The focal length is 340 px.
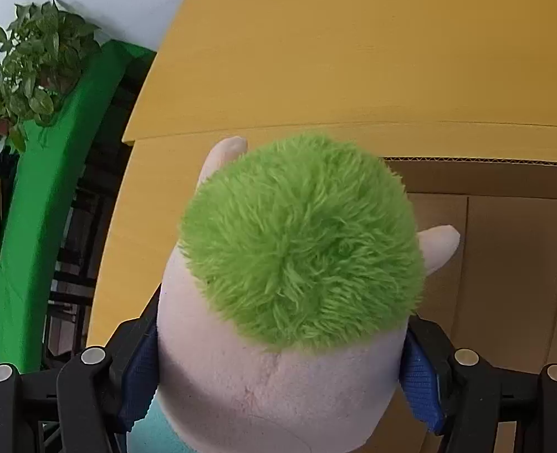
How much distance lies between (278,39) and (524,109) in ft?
1.08

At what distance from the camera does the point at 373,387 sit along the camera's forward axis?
0.09m

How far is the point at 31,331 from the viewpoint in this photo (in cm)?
70.2

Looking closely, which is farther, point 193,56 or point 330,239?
point 193,56

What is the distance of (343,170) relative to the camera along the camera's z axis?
0.08 m

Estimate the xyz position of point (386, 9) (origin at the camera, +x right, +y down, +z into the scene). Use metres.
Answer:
(0.134, -0.263, 0.341)

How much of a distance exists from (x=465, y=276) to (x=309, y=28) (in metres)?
0.36

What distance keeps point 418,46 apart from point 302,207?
1.087ft

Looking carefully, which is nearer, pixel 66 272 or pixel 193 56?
pixel 193 56

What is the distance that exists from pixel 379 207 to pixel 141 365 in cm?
7.4

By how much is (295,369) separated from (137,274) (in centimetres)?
42.5

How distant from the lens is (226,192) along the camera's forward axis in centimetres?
8.6

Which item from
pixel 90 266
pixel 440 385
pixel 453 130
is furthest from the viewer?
pixel 90 266

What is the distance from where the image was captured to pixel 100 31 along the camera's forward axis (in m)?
0.74

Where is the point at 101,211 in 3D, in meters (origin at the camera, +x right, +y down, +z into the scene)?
(-0.554, -0.037, 0.963)

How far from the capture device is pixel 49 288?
74.2 cm

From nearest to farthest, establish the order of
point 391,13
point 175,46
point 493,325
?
point 493,325 → point 391,13 → point 175,46

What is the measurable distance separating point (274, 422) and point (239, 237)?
51 mm

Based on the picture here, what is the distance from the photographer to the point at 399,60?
319mm

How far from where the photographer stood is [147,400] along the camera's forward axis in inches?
3.22

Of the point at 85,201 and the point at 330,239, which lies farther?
the point at 85,201

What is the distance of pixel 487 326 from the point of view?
0.726 ft

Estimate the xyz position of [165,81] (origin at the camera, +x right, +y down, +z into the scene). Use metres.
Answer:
(-0.202, -0.255, 0.544)
